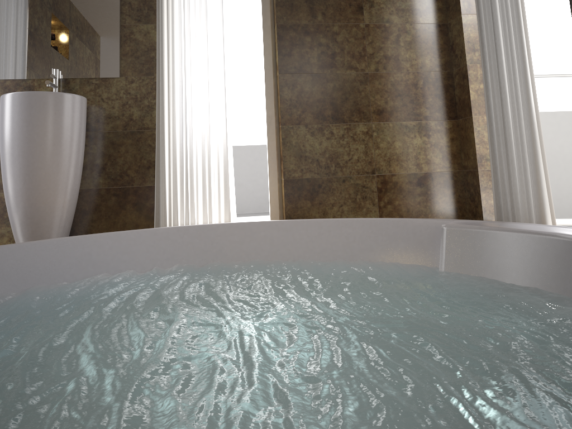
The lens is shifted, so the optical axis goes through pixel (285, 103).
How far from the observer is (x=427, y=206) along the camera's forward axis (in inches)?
130

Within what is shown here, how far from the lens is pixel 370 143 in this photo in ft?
10.9

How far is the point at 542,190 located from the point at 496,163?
40cm

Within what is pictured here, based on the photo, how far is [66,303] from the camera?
46.5 inches

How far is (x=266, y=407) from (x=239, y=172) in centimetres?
514

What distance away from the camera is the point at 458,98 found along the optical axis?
3.42 m

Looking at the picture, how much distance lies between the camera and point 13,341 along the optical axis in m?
0.92

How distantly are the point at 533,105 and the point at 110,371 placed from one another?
2458 millimetres

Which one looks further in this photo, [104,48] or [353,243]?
[104,48]

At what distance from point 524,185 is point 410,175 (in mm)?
826

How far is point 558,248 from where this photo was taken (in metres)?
1.13

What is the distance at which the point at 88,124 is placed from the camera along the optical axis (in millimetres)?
3093

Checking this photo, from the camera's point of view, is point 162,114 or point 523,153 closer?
point 523,153

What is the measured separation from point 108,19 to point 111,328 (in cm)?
258

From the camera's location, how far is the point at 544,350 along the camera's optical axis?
772mm

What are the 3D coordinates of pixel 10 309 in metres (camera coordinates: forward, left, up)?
(1.15, 0.66, -0.49)

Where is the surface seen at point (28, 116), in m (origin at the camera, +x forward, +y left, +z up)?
(2.63, 1.40, -0.07)

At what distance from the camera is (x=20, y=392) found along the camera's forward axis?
679 mm

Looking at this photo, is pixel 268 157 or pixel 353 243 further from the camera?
pixel 268 157

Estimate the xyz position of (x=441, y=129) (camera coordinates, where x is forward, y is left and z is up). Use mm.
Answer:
(3408, -1094, -182)

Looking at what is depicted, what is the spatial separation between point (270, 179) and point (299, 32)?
1.04 meters

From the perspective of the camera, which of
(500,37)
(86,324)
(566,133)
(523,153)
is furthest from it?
(566,133)

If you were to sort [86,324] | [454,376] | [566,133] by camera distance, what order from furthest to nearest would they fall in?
[566,133], [86,324], [454,376]
